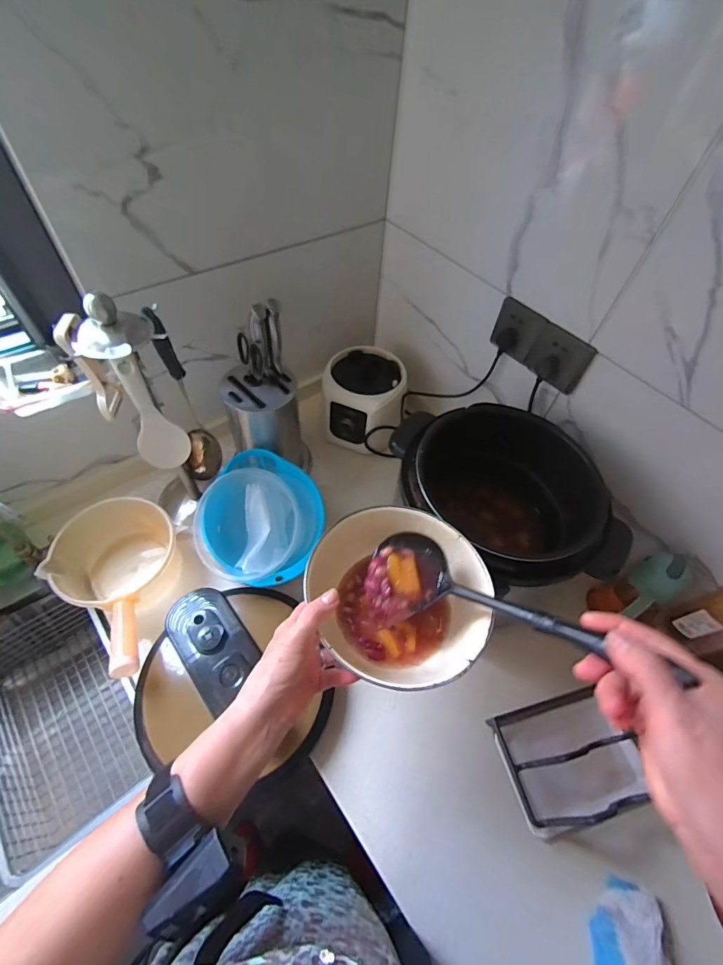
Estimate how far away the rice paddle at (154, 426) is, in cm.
54.7
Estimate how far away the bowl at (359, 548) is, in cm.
47.1
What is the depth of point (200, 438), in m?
0.62
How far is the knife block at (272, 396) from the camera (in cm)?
73.3
